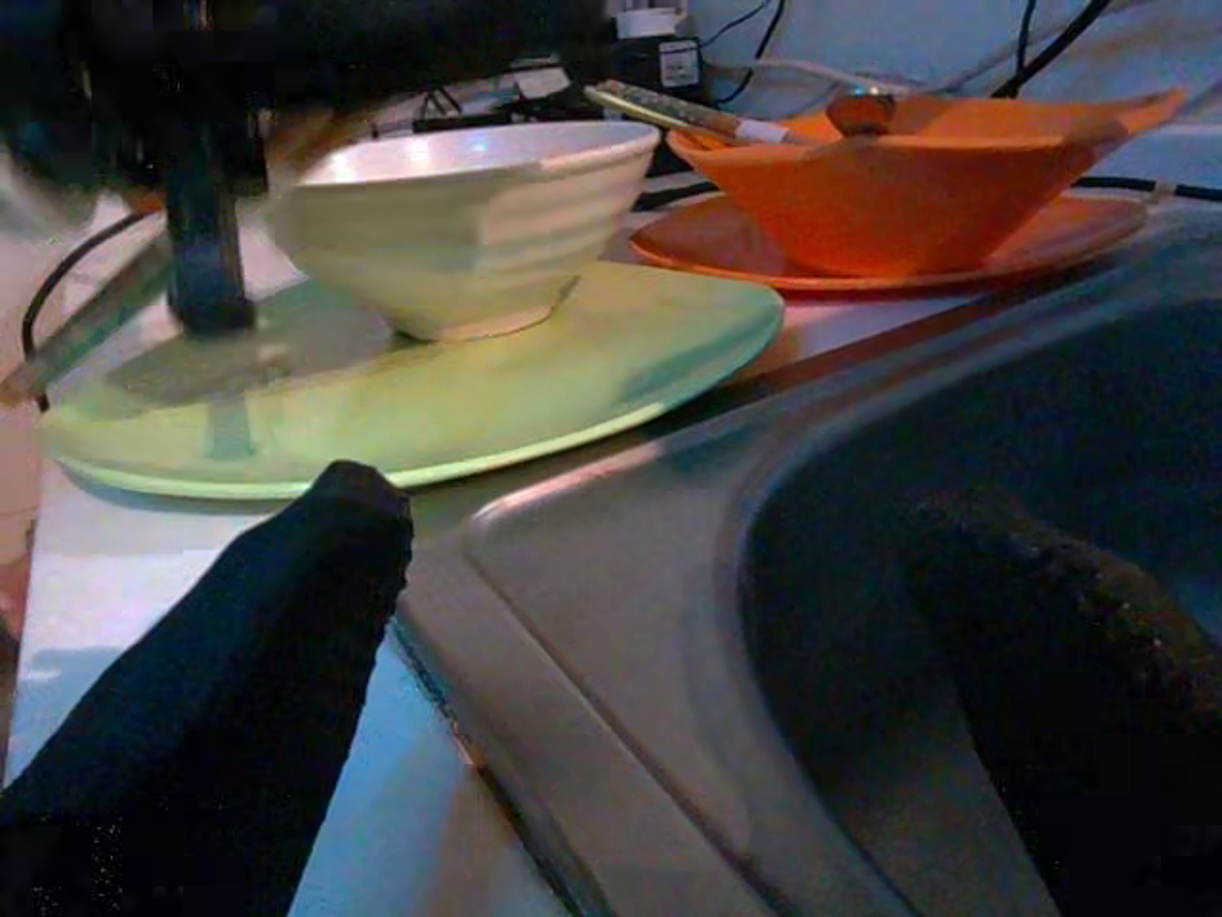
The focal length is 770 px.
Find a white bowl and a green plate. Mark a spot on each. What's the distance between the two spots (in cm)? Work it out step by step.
White bowl: at (461, 218), depth ~ 23.2 cm
Green plate: at (480, 373), depth ~ 24.3 cm
Gap in the image plane ~ 4.6 cm
Depth gap = 24.3 - 23.2 = 1.1 cm
Distance = sqrt(gap in the image plane**2 + depth gap**2) = sqrt(4.6**2 + 1.1**2) = 4.7 cm
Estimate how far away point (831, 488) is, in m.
0.208
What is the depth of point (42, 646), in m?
0.154
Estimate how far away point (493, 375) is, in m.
0.240
